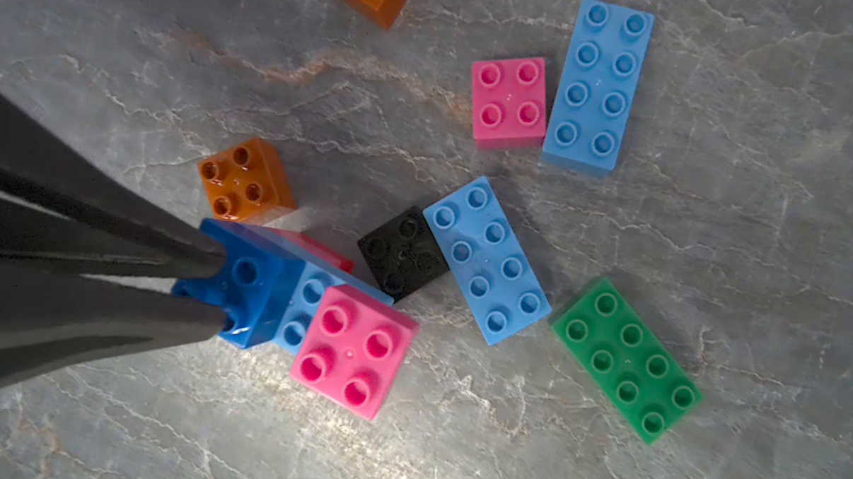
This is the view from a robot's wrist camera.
Suppose the pink square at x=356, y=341 and the light blue brick at x=605, y=56 swapped positions. From the camera's view, which side of the light blue brick at x=605, y=56 would the pink square sit on, right or left? Answer: right
To correct an aim that landed on the pink square when the light blue brick at x=605, y=56 was the target, which way in the image should it move, left or right? Answer: right
